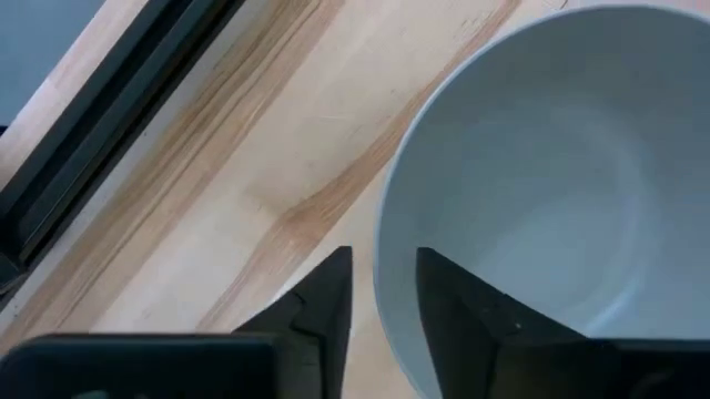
Q1. If you measured straight from the spot at (137,176) to the spot at (262,166) with a ruler, what would you get?
A1. The Euclidean distance from the spot at (137,176) to the spot at (262,166) measures 2.3 in.

Q2. Kindly provide the distance between the spot at (294,88) and the spot at (676,290).
A2. The estimated distance from the spot at (676,290) to the spot at (294,88) is 8.1 in.

Q3. Find the depth of the spot at (137,176).
A3. The z-distance from the camera to the spot at (137,176) is 6.5 in.

Q4. Find the distance between the spot at (294,88) and the camera.
A4. The camera's distance to the spot at (294,88) comes out to 6.5 in.

